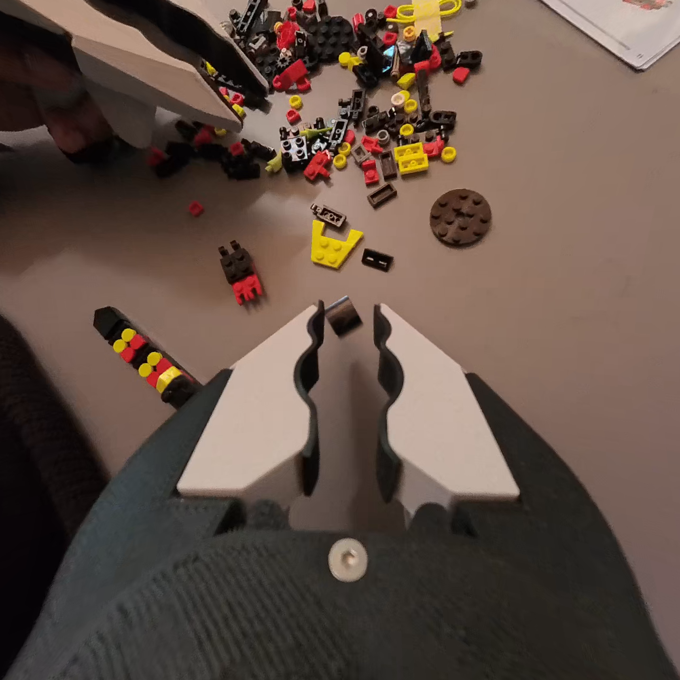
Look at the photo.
| the spot at (x=215, y=343) vs the spot at (x=564, y=299) farther | the spot at (x=215, y=343) |
| distance from camera to the spot at (x=102, y=413) | 206 millimetres |
| the spot at (x=648, y=523) distance from lens | 138 millimetres |
| deeper of the spot at (x=131, y=620) and the spot at (x=514, y=42) | the spot at (x=514, y=42) |
| depth reading for the spot at (x=606, y=273) | 157 millimetres |
